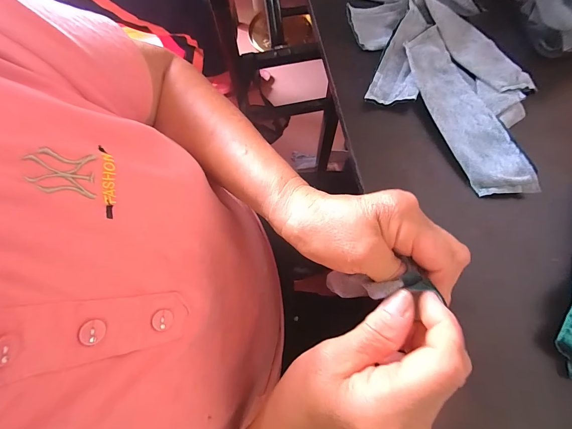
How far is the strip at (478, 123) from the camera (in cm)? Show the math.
Edge pixels: (419, 34), (516, 194)
Actual size ≈ 18.6 cm
Size in the image = sqrt((516 - 419)^2 + (194 - 34)^2) = 187 px
Focal length ≈ 300 px
Depth = focal length * actual size / size in the image = 300 * 18.6 / 187 = 29.8 cm
